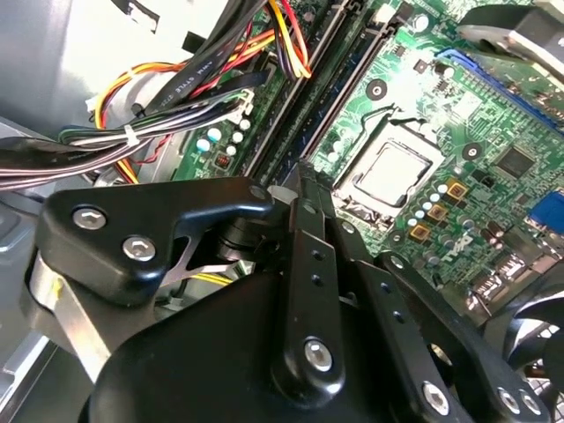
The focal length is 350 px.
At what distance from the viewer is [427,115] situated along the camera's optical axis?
0.666ft

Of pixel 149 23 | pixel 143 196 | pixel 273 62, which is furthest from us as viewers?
pixel 273 62

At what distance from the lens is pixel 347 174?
219mm

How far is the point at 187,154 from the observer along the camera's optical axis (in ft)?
0.709

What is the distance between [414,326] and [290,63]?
9.9 centimetres

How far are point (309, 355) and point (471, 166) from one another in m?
0.205

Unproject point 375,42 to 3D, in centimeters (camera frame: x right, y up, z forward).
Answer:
(4.4, 7.8, 16.2)

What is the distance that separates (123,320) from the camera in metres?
0.066

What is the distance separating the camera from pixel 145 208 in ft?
0.271

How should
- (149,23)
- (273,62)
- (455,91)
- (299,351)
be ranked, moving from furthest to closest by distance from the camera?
(455,91), (273,62), (149,23), (299,351)

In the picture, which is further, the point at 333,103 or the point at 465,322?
the point at 333,103

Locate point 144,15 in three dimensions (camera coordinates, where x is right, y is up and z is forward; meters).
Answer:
(-0.053, 0.077, 0.137)

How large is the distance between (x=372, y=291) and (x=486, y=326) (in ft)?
0.577

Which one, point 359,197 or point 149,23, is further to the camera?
point 359,197

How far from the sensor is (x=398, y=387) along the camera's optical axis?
0.066 metres

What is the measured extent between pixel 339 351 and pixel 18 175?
0.133 meters

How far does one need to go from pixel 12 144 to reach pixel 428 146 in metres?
0.206

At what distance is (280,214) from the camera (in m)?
0.119

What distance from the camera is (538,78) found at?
0.134 metres

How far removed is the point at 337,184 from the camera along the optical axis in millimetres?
223

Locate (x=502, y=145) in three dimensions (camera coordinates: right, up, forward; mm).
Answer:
(137, 39, 214)

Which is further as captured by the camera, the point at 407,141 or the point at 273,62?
the point at 407,141

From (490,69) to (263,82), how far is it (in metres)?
0.110
